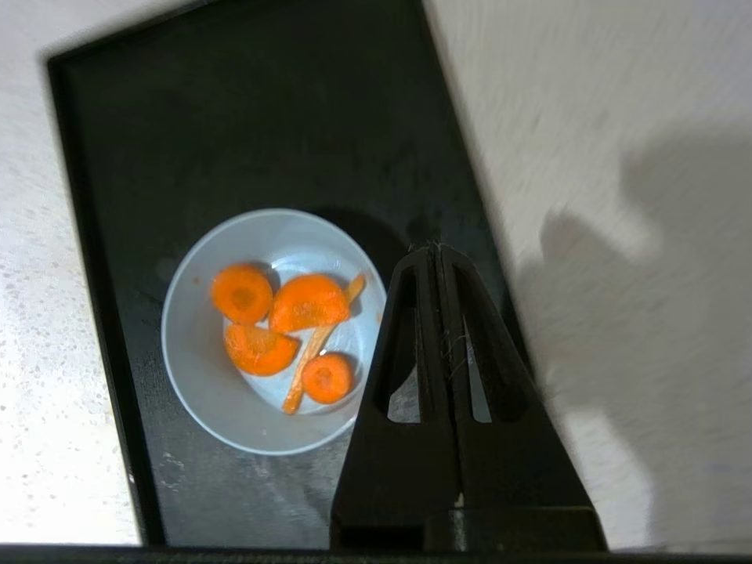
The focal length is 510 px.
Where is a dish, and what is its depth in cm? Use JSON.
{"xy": [204, 375], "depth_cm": 27.0}
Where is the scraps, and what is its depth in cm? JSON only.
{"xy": [306, 301], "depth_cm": 28.2}
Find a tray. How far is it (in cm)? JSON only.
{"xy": [243, 118], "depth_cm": 31.6}
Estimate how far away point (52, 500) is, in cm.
31.4
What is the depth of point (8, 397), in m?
0.325
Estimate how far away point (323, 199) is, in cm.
30.3
